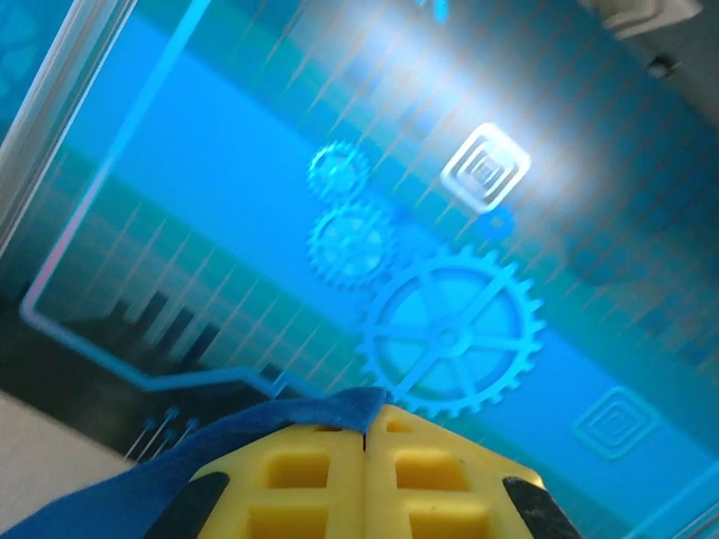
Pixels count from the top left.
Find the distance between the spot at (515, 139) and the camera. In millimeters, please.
Maybe 571 mm.
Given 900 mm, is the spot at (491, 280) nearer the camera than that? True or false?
True
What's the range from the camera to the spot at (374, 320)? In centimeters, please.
The spot at (374, 320) sits about 65.4 cm away.
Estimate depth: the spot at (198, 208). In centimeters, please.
59.4 cm from the camera.
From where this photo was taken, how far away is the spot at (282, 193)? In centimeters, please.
Looks like 59.1 cm.
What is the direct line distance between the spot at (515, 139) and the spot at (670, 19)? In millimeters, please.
That's roughly 2295 mm.
